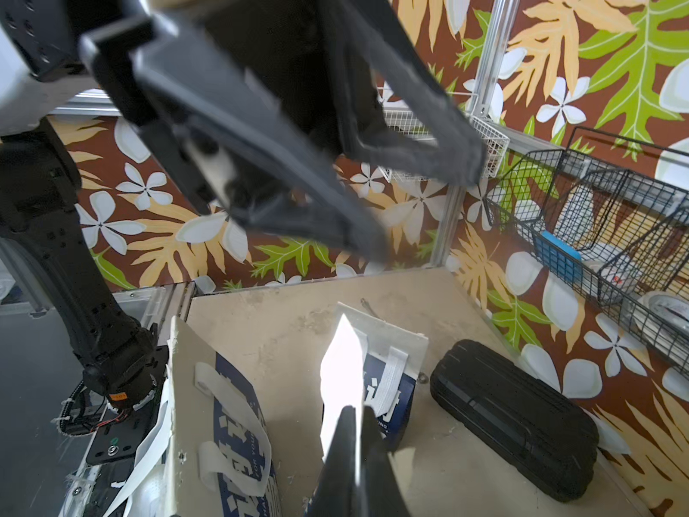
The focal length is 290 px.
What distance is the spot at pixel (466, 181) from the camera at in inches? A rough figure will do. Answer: ~4 inches
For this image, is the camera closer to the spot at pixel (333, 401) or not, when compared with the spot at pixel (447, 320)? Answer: Yep
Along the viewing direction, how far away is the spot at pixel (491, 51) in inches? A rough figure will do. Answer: ~25 inches
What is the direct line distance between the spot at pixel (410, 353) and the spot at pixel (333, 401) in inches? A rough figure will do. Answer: ~11 inches
